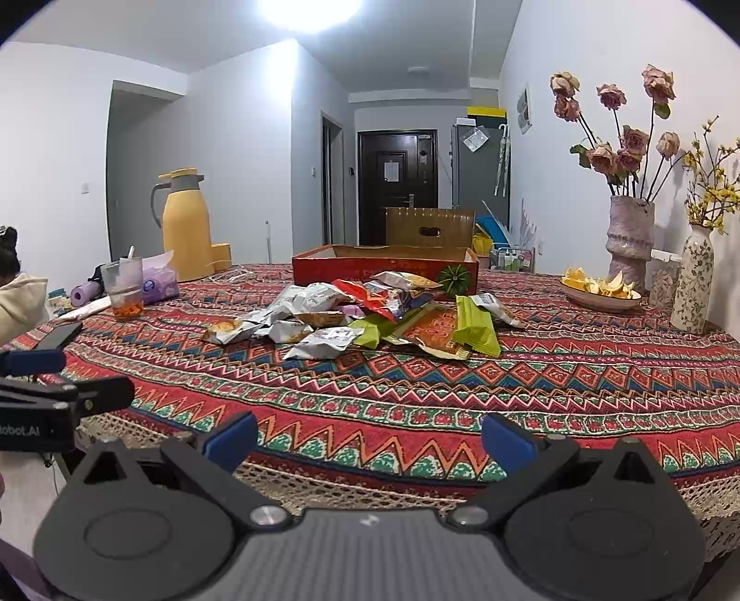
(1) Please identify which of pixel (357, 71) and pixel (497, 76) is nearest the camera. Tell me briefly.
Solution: Comparing how far pixel (357, 71) and pixel (497, 76) are from the camera, the nearer is pixel (497, 76).
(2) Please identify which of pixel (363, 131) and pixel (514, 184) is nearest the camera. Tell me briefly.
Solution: Comparing how far pixel (363, 131) and pixel (514, 184) are from the camera, the nearer is pixel (514, 184).
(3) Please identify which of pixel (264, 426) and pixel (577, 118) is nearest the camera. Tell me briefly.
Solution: Comparing how far pixel (264, 426) and pixel (577, 118) are from the camera, the nearer is pixel (264, 426).
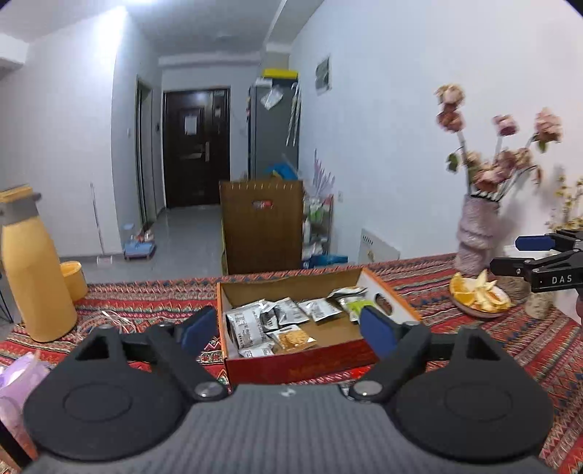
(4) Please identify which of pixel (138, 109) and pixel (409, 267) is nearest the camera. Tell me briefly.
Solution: Comparing how far pixel (138, 109) and pixel (409, 267) are from the camera, the nearer is pixel (409, 267).
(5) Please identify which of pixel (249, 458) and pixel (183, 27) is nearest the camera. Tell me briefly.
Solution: Comparing how far pixel (249, 458) and pixel (183, 27) are from the camera, the nearer is pixel (249, 458).
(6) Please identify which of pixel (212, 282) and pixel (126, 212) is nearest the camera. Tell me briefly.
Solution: Comparing how far pixel (212, 282) and pixel (126, 212) are from the camera, the nearer is pixel (212, 282).
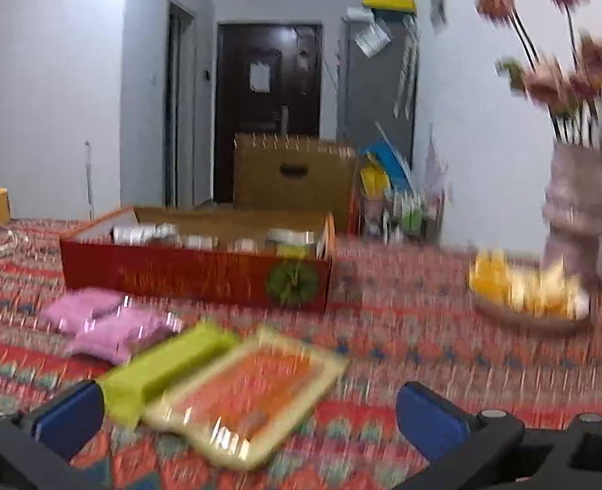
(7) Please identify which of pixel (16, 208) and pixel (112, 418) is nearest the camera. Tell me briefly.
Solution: Comparing how far pixel (16, 208) and pixel (112, 418) are from the camera, the nearer is pixel (112, 418).
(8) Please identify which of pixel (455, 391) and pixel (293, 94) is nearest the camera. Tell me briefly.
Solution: Comparing how far pixel (455, 391) and pixel (293, 94) are from the camera, the nearer is pixel (455, 391).
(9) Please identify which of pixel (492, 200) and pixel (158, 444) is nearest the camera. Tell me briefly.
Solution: Comparing how far pixel (492, 200) and pixel (158, 444) are from the camera, the nearer is pixel (158, 444).
